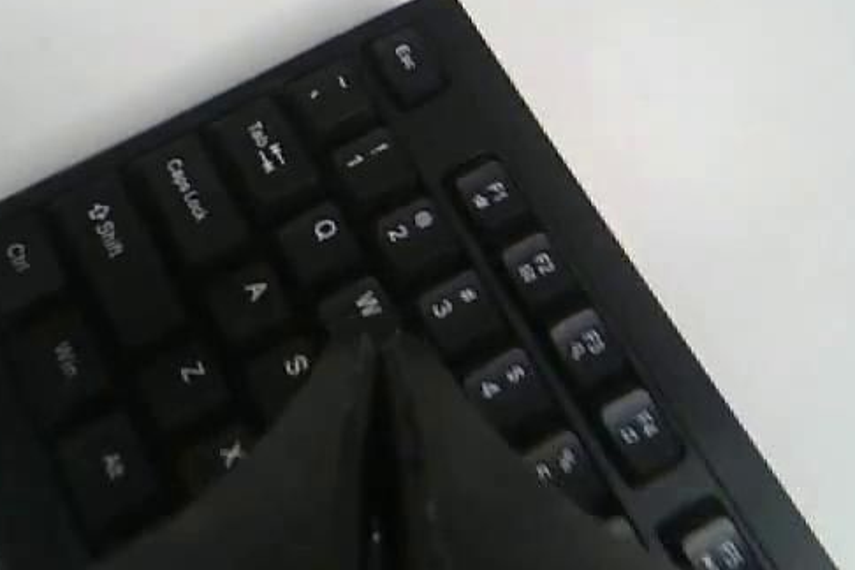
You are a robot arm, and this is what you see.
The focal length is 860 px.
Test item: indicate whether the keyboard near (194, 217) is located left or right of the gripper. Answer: left
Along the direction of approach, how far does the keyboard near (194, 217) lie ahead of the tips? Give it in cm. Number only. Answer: 7.3
